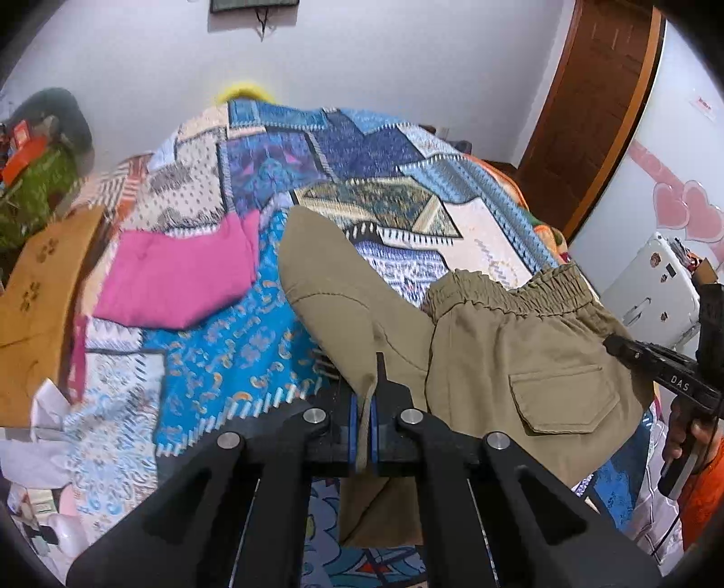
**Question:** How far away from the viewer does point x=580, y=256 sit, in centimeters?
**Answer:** Approx. 113.5 centimeters

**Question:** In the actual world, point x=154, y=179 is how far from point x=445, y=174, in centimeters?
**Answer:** Approx. 57.2 centimeters

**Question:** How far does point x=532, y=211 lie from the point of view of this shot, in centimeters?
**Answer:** Approx. 187.5 centimeters

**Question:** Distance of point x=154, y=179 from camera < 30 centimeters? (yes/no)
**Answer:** No

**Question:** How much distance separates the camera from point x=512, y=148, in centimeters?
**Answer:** Approx. 189.8 centimeters

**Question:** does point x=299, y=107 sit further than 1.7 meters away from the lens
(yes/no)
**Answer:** No

